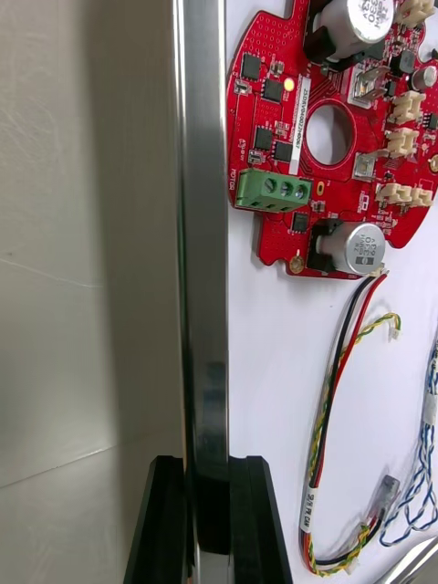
From where this photo was taken, how far away is the green connector located at x=255, y=189? (in mm) Answer in a sentence. That's 102 millimeters.
Report the point-to-point distance between the green connector located at x=255, y=189 and the round red circuit board located at x=335, y=192. (in mm) Tell me briefly. approx 33 millimeters
What is the true length of the green connector located at x=255, y=189, not its size in pixels? (in mm) Tell me briefly. About 21 millimeters, I think.
